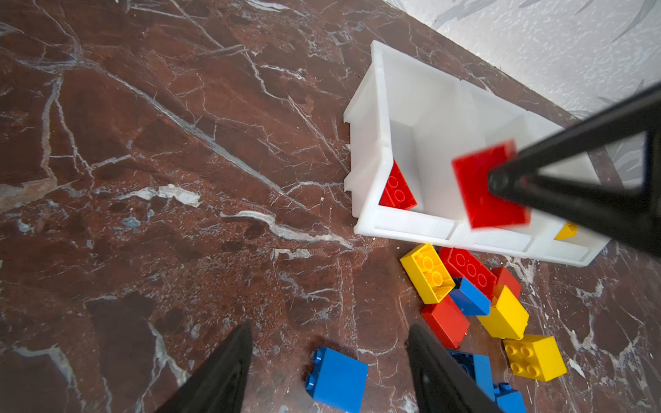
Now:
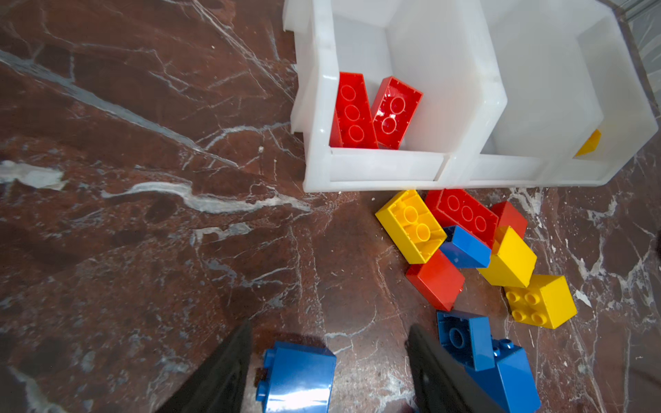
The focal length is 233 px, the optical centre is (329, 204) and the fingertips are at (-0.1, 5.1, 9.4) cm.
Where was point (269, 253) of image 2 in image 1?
[321, 276]
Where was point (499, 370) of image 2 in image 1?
[498, 404]
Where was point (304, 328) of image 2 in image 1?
[342, 340]
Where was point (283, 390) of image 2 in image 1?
[328, 384]
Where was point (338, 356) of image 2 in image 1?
[367, 369]
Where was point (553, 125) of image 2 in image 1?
[537, 211]
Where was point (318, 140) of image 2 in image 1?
[372, 197]
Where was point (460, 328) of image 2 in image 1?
[466, 363]
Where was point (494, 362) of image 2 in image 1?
[494, 398]
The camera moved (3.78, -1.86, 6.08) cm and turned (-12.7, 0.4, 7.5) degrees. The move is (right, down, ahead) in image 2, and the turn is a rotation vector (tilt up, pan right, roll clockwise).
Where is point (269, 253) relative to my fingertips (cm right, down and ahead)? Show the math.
Same point in image 1: (321, 276)
Lens distortion: small
Without the rotation = (321, 276) rotated by (12.7, -0.4, -7.5) degrees = (326, 223)
Disparity in x = 326 - 269 = 57 px
Pixels from centre = 326 - 329 = -3 px
Depth = (focal length * move right - pixels from centre * move ahead) / disparity = (233 * 3.78 - (-3) * 6.08) / 57 = (880.74 - (-18.24)) / 57 = 898.98 / 57 = 15.8 cm
Right of the camera: about -4.1 cm
Down from the camera: about 3.1 cm
Offset = (right, down, depth) - fingertips = (-4.1, 3.1, 15.8) - (-0.1, 5.1, 9.4) = (-4.0, -2.0, 6.4) cm
Between the fingers? no
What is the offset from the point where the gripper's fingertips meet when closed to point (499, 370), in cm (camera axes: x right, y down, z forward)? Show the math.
Same point in image 1: (498, 404)
Lens distortion: small
Without the rotation = (498, 404) rotated by (12.7, -0.4, -7.5) degrees = (492, 308)
Disparity in y = 308 - 370 = -62 px
Pixels from centre = 308 - 204 = 104 px
Depth = (focal length * move down - pixels from centre * move ahead) / disparity = (233 * (-1.86) - 104 * 6.08) / (-62) = (-433.38 - 632.32) / (-62) = -1065.7 / (-62) = 17.2 cm
Right of the camera: about 12.6 cm
Down from the camera: about 11.5 cm
Offset = (right, down, depth) - fingertips = (12.6, 11.5, 17.2) - (-0.1, 5.1, 9.4) = (12.7, 6.4, 7.8) cm
Between the fingers? no
